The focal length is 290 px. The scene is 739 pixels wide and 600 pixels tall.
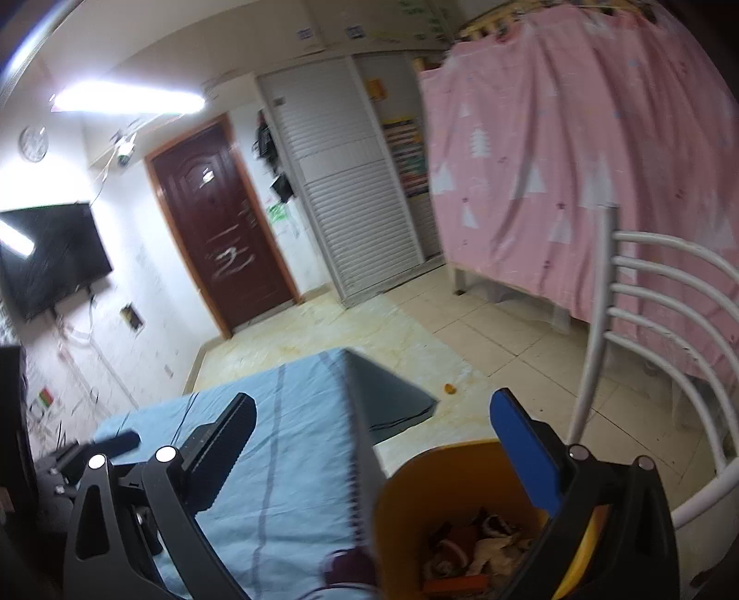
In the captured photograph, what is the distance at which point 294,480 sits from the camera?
196 mm

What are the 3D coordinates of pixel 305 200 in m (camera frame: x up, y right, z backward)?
(0.816, -0.465, -1.871)

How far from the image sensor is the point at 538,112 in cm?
78.7

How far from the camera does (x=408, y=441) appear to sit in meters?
1.045

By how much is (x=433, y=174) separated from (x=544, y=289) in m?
0.968

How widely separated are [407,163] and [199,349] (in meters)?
2.584

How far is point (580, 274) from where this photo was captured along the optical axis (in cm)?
88.9

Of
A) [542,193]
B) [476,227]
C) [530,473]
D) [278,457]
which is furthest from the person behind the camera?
[476,227]

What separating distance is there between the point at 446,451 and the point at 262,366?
1.871 meters

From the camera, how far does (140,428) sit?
317 mm

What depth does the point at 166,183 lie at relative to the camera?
1.907 m

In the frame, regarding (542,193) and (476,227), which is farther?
(476,227)

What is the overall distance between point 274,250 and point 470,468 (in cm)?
252.8

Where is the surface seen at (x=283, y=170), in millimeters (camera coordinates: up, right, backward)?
(1054, -638, -1809)

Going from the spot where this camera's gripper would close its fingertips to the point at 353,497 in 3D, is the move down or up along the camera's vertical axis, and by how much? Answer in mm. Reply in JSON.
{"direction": "down", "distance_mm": 95}

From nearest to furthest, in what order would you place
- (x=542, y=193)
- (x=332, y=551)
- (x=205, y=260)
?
(x=332, y=551) < (x=542, y=193) < (x=205, y=260)

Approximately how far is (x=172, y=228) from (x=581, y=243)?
2944 mm

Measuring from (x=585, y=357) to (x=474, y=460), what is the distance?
3.684 feet

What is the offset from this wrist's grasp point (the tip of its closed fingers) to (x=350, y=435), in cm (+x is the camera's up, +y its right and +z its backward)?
(-6.7, -1.9, -9.9)

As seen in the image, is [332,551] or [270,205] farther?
[270,205]

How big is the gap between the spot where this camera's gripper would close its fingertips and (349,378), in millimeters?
179

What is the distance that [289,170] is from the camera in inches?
69.28

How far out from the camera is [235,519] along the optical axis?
167 millimetres

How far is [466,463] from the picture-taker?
0.297 metres

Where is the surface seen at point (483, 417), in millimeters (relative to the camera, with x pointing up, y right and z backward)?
(-410, 447, -1015)

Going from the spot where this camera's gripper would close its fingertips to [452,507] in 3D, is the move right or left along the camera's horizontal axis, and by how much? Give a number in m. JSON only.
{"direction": "right", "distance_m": 0.120}

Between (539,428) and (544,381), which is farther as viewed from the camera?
(544,381)
